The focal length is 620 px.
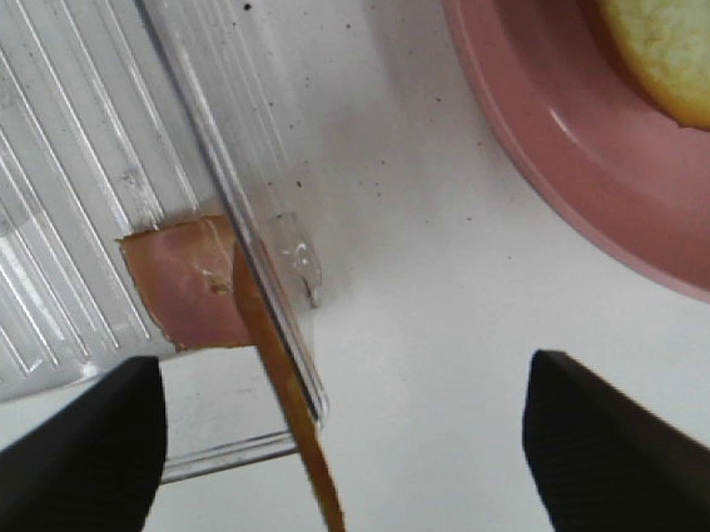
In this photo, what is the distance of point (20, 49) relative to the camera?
0.532 ft

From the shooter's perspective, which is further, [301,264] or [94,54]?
[301,264]

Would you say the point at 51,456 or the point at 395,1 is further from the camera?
the point at 395,1

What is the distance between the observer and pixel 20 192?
179 mm

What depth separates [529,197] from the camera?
179 mm

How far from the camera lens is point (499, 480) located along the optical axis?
0.224 metres

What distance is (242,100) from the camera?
168mm

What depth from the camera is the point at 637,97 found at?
156 mm

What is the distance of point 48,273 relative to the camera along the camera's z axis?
0.625ft

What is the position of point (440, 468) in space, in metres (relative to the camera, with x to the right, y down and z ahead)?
(0.030, 0.071, 0.222)

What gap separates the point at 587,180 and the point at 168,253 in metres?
0.118

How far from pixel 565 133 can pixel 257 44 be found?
84mm

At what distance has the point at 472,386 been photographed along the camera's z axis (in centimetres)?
20.7

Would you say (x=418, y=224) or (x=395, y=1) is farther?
(x=418, y=224)

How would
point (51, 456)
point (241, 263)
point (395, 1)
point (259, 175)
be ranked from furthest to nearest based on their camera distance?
point (259, 175)
point (395, 1)
point (241, 263)
point (51, 456)

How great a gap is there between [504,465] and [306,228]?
0.362 feet

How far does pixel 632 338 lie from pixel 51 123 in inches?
7.29

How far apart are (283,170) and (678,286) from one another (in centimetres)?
10.7

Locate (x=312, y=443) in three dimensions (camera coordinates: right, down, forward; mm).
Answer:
(-7, 28, 98)

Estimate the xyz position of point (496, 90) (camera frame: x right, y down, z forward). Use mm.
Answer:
(32, -40, 140)

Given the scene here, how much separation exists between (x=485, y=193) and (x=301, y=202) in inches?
2.11

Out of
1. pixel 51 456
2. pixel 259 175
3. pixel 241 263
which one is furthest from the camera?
pixel 259 175

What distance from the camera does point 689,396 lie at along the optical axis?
0.208m
